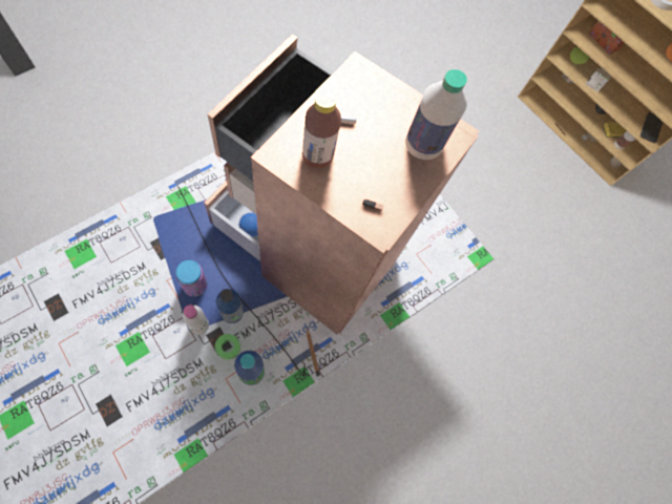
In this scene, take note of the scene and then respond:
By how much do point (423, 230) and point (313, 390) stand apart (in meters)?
0.819

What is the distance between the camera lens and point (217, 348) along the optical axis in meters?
1.216

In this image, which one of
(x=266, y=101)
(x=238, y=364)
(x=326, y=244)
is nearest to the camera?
(x=326, y=244)

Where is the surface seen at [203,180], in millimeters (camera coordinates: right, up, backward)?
(-386, 209, -1402)

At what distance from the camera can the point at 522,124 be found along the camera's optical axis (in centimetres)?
244.6

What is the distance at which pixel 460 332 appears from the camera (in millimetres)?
2032

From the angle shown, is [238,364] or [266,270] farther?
[266,270]

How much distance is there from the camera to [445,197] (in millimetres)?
2252

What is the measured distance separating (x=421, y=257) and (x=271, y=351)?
0.488 meters

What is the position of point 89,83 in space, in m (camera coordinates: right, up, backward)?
(-1.178, 0.807, -2.269)

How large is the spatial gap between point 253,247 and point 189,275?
17.8cm

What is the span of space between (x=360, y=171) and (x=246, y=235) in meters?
0.527

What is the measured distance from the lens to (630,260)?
223.8 cm

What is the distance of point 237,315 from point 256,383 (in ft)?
0.574

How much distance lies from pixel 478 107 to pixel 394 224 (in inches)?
75.75

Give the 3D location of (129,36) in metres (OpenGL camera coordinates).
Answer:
(-1.035, 1.083, -2.394)

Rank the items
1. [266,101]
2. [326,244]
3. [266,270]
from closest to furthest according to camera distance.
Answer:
[326,244] < [266,101] < [266,270]

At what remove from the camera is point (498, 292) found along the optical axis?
6.936 ft

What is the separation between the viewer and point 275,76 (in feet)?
2.916

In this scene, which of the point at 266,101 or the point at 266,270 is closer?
the point at 266,101

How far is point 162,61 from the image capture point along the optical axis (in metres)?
2.360

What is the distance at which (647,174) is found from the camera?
7.921 ft
